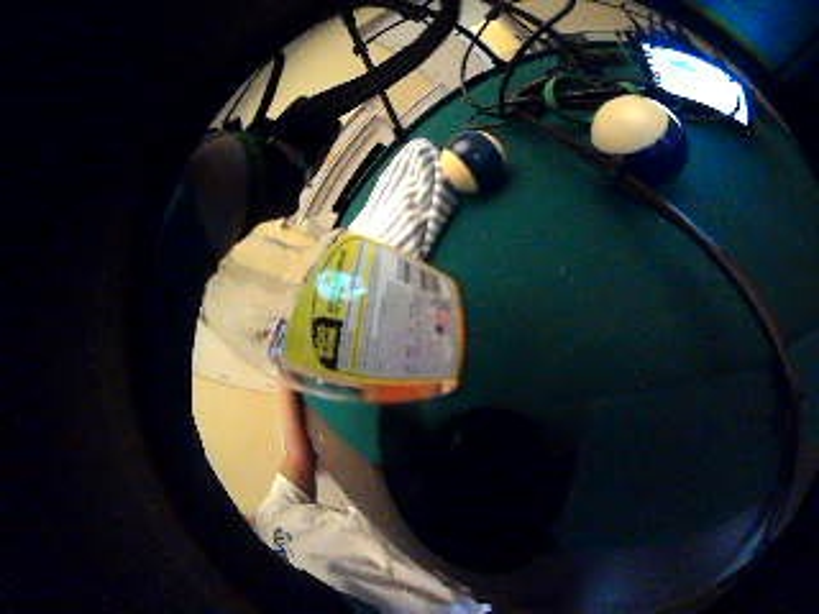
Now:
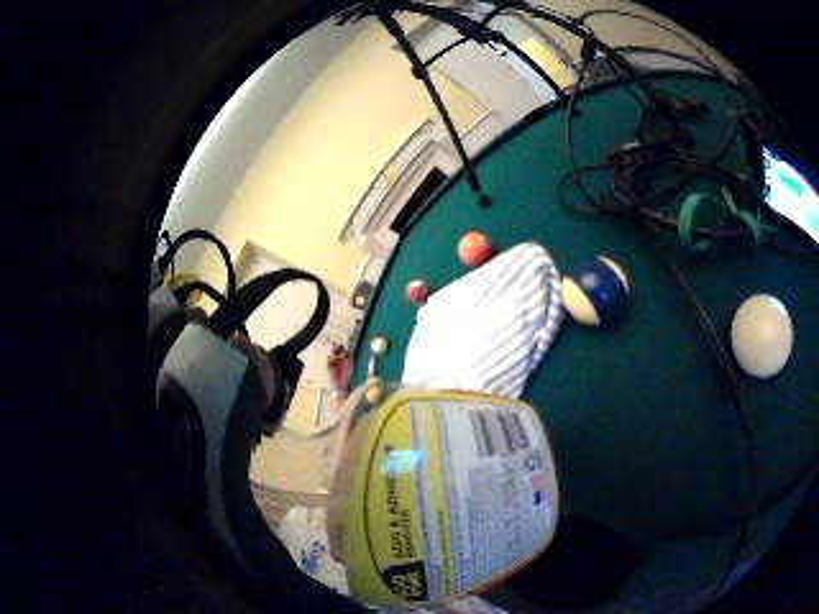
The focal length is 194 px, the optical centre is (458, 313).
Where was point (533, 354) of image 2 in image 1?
[424, 235]
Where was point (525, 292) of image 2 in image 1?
[414, 178]
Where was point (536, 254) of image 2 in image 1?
[419, 143]
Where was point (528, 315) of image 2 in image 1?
[415, 197]
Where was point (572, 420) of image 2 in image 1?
[470, 283]
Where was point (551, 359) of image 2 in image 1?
[445, 237]
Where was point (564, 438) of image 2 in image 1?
[465, 304]
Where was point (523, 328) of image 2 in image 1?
[408, 208]
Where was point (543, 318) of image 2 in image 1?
[429, 196]
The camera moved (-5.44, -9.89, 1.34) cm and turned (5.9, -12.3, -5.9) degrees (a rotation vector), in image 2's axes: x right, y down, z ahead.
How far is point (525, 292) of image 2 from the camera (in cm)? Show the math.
Same point in image 1: (414, 178)
Lens distortion: too large to triangulate
Depth ≈ 16.6 cm
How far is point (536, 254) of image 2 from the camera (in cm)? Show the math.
Same point in image 1: (419, 143)
Lens distortion: too large to triangulate
Depth ≈ 15.1 cm
